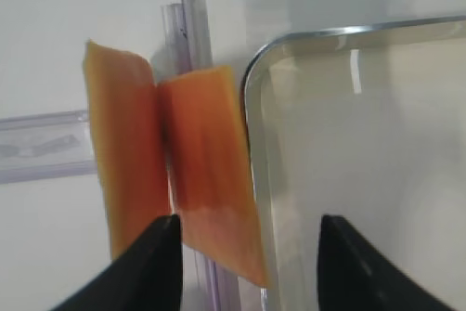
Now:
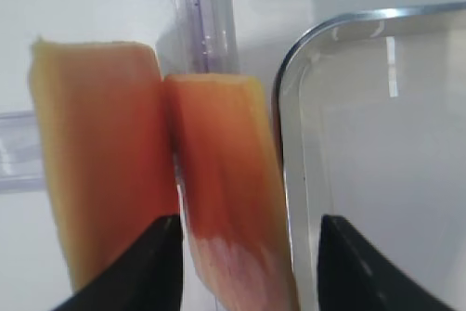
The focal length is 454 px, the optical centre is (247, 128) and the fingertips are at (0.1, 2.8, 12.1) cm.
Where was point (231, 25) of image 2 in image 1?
[208, 45]
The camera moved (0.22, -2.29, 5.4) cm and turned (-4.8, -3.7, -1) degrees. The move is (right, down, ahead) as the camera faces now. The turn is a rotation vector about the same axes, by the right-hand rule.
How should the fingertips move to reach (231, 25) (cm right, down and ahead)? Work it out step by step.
In image 1: (208, 45)
Lens distortion: small
With the camera's turn undone = (208, 45) rotated by (4.8, 3.7, 1) degrees = (239, 5)
Parallax in y = 5 - 25 = -20 px
Pixels from centre = 5 - 128 = -123 px
Depth = (focal length * move down - pixels from centre * move ahead) / parallax = (454 * (-2.29) - (-123) * 5.4) / (-20) = (-1039.66 - (-664.2)) / (-20) = -375.46 / (-20) = 18.8 cm
Right of the camera = (x - centre x) * depth / focal length = (231 - 247) * 18.8 / 454 = -0.7 cm
Down from the camera = (y - centre y) * depth / focal length = (25 - 128) * 18.8 / 454 = -4.3 cm
Offset = (right, down, depth) - fingertips = (-0.7, -4.3, 18.8) - (0.1, 2.8, 12.1) = (-0.8, -7.1, 6.7) cm
Between the fingers? no
